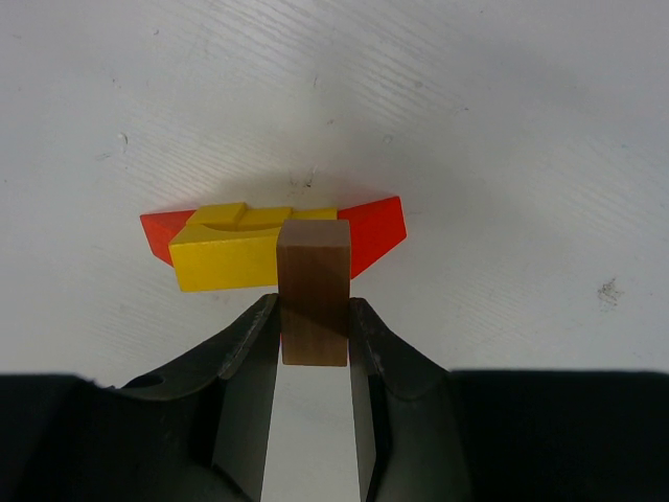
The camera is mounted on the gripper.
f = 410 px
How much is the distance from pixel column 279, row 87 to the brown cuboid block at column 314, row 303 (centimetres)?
11.2

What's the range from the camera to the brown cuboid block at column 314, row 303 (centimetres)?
14.5

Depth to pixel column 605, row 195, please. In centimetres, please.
21.8

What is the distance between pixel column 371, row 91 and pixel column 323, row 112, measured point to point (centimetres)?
2.5

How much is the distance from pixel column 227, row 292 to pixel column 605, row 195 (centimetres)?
21.9

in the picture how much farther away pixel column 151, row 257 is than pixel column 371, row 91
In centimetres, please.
4.0

